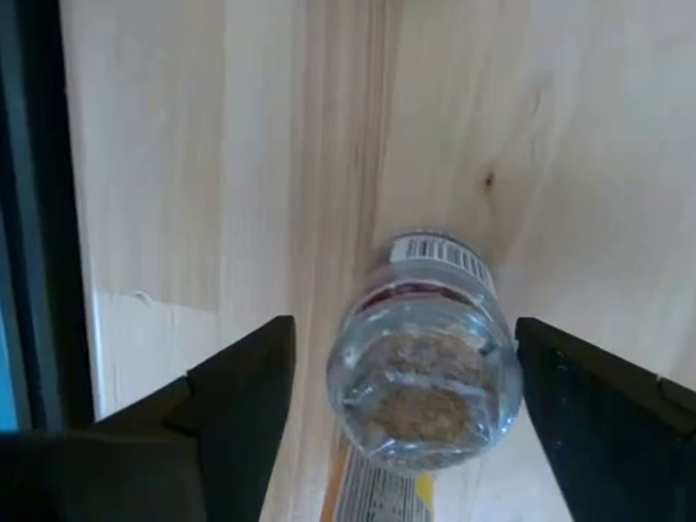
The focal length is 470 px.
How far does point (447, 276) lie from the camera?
10.7 centimetres

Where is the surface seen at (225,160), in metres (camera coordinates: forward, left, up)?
(0.139, 0.036, 0.030)

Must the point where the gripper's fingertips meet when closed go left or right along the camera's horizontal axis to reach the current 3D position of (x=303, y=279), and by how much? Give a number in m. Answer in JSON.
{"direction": "left", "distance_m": 0.028}

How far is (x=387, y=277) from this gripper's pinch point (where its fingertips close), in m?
0.015

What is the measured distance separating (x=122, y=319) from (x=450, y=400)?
123 mm

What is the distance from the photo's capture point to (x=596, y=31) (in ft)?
0.367

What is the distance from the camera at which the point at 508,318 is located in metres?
0.140

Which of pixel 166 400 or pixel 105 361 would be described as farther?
pixel 105 361

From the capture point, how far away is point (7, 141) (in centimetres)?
14.5

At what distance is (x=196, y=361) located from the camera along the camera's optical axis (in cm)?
16.4

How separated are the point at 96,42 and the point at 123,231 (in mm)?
55

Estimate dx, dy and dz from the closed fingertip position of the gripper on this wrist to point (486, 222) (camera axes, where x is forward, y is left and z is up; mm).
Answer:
(23, -24, 29)

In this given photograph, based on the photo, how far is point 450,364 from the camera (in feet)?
0.292

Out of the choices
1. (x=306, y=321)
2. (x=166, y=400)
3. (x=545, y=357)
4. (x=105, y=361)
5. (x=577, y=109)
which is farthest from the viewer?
(x=105, y=361)

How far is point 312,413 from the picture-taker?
16.3cm

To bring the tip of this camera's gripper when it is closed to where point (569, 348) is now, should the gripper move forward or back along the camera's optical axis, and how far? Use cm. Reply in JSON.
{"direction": "back", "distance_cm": 2.4}

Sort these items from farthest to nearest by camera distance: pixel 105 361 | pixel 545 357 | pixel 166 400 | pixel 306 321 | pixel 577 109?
1. pixel 105 361
2. pixel 306 321
3. pixel 577 109
4. pixel 545 357
5. pixel 166 400

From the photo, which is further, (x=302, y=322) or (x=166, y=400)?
(x=302, y=322)

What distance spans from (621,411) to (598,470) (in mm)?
13

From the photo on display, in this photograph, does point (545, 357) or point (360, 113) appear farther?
point (360, 113)

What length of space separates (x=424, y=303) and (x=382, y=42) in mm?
71

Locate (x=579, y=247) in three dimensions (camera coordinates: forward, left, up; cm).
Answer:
(12.9, -6.5, 0.4)

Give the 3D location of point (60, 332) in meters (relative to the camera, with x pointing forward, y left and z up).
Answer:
(0.167, 0.100, -0.025)

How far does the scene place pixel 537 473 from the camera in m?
0.156

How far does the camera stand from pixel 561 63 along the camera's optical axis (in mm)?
115

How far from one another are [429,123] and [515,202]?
0.105 ft
